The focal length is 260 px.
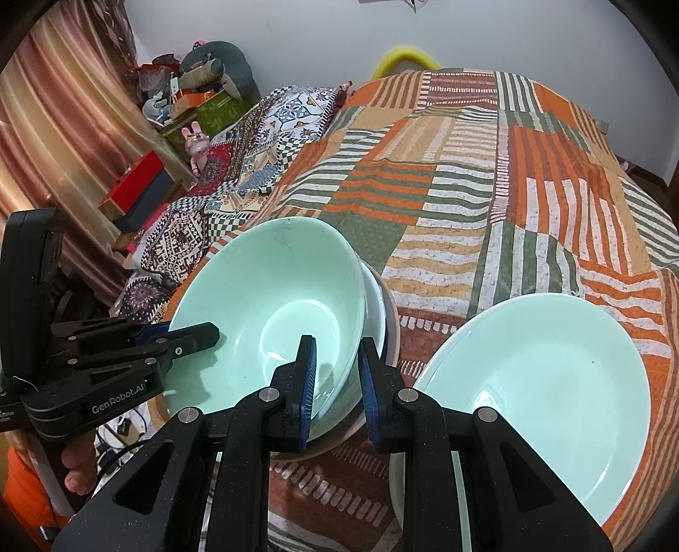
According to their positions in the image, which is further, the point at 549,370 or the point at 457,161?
the point at 457,161

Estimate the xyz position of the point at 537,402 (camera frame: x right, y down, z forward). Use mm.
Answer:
(129, 76, 115)

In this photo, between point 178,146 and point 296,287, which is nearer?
point 296,287

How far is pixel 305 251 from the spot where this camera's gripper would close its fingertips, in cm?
6.9

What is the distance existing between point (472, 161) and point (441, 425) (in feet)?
1.085

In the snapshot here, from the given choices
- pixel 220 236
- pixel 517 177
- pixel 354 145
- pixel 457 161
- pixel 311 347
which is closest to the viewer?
pixel 311 347

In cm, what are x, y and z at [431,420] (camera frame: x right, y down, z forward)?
(2.9, 4.0, 6.5)

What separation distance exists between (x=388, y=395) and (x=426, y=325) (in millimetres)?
115

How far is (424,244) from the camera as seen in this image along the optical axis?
0.231 meters

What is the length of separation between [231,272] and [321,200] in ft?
0.605

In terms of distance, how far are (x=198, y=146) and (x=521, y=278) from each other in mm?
993

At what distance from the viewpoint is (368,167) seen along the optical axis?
341 mm

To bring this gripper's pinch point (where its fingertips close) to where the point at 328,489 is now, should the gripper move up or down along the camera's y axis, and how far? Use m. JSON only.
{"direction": "down", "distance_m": 0.097}

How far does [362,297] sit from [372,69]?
1514 mm

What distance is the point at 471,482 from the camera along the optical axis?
0.053 meters

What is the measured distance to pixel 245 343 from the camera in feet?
0.602

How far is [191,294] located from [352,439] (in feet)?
0.504

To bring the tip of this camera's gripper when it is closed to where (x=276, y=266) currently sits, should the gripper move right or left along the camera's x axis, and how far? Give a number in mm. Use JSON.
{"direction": "left", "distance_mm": 41}

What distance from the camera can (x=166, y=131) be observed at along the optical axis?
1140 millimetres

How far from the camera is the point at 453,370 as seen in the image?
13.7 cm

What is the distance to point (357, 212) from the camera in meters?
0.290

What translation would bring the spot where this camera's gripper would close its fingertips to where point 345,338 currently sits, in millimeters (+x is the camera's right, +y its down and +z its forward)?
(6, -4, 22)

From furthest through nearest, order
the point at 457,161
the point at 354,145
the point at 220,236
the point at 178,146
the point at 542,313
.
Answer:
1. the point at 178,146
2. the point at 220,236
3. the point at 354,145
4. the point at 457,161
5. the point at 542,313

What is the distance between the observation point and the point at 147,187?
750mm

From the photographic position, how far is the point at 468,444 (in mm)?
63

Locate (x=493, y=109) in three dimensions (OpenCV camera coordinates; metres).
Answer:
(0.337, -0.363, 0.383)

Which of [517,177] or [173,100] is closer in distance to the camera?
[517,177]
